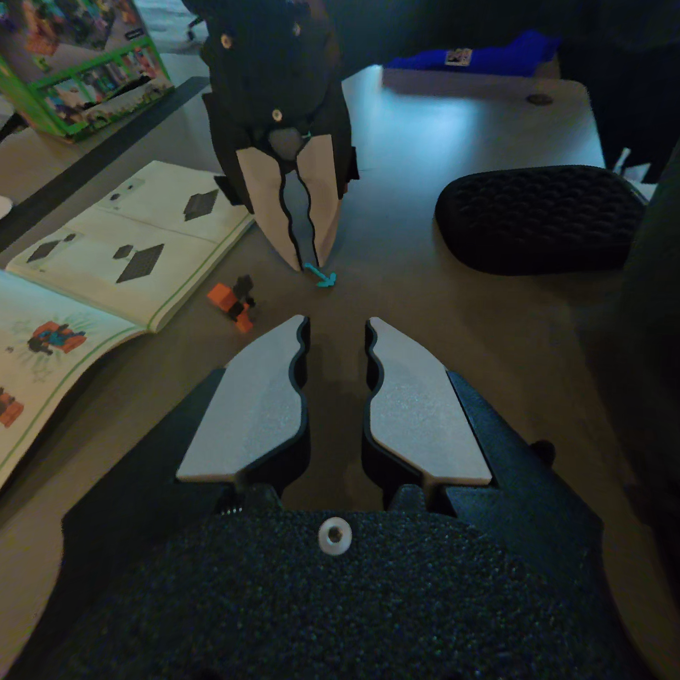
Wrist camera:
Input: Find the depth of the black textured case at (537, 219).
A) 25 centimeters
B) 12 centimeters
Output: A)
Input: Quick one: depth of the grey table at (423, 331)?
A) 12 centimeters
B) 22 centimeters
C) 6 centimeters
D) 40 centimeters
Output: B)
Input: From this vantage point, how far off is the green lego box at (79, 69)?
A) 23 centimeters
B) 37 centimeters
C) 92 centimeters
D) 58 centimeters
Output: B)
Input: From the camera's point of view, which is nearer: pixel (63, 404) or the open instruction booklet at (121, 235)?
A) pixel (63, 404)
B) the open instruction booklet at (121, 235)
Output: A)
Input: closer one? pixel (196, 27) / pixel (318, 361)
A) pixel (196, 27)
B) pixel (318, 361)
Output: B)
Input: How far do you reckon pixel (469, 163) is from the open instruction booklet at (121, 235)?
A) 38 centimeters
B) 73 centimeters
Output: A)
Input: i need the depth for pixel (236, 323)
A) 14 centimeters
B) 9 centimeters
C) 34 centimeters
D) 22 centimeters
Output: D)
Input: How far off is pixel (469, 163) from whoever took this picture?
A) 33 centimeters
B) 14 centimeters
C) 21 centimeters
Output: A)
